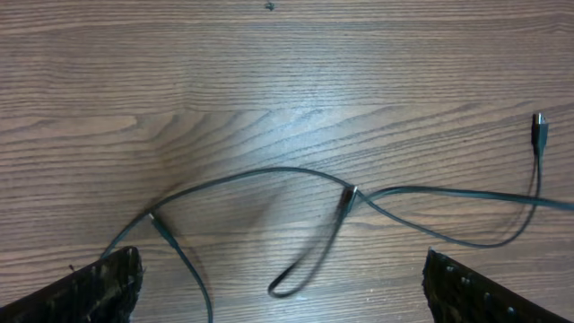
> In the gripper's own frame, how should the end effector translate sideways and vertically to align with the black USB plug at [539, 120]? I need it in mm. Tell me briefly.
It's 302mm right and 36mm down in the gripper's frame.
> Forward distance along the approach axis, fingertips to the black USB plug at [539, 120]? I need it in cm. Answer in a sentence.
Along the tool axis, the black USB plug at [539, 120] sits beyond the tool tip by 26.3cm.
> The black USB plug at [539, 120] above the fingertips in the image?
Yes.
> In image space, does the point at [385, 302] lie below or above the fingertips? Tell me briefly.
In the image, the point at [385, 302] is below the fingertips.
